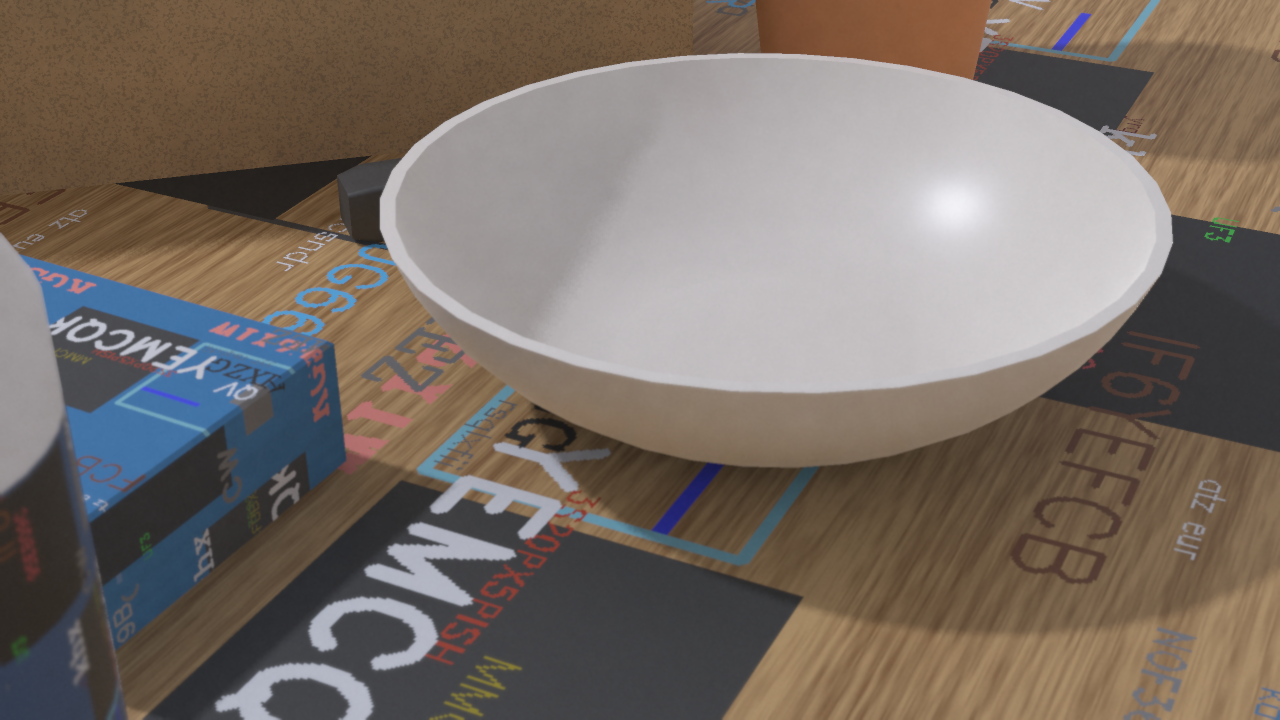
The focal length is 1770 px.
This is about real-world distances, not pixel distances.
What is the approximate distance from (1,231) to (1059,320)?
0.25 meters

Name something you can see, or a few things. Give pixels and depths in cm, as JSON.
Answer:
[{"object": "bowl", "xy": [774, 251], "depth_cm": 40.1}]

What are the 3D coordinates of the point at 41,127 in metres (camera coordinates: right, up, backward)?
(-0.147, 0.057, -0.436)

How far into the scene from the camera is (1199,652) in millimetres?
287

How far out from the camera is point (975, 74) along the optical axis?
50.9 cm

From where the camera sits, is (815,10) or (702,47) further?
(702,47)

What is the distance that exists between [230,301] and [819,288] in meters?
0.13

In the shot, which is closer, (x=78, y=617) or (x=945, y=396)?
(x=78, y=617)

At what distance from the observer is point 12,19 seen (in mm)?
422

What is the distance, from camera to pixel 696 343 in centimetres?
36.7

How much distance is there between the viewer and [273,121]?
45.1 cm

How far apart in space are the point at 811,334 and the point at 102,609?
189mm

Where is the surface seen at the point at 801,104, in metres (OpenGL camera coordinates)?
(0.038, 0.059, -0.411)

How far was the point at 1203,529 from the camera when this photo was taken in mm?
316

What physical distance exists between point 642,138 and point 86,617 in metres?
0.23

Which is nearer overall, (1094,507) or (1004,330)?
(1094,507)

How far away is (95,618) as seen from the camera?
8.26 inches

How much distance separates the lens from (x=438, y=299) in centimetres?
31.0
